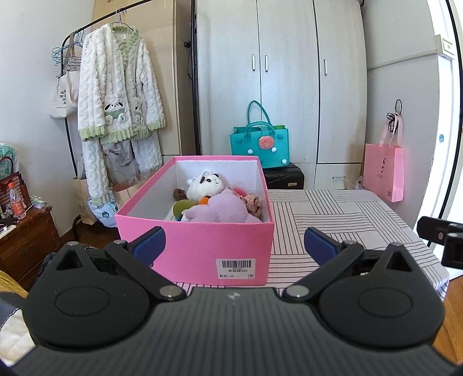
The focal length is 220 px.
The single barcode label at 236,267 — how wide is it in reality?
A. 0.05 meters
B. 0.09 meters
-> A
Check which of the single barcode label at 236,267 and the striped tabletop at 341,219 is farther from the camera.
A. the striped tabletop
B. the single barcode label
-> A
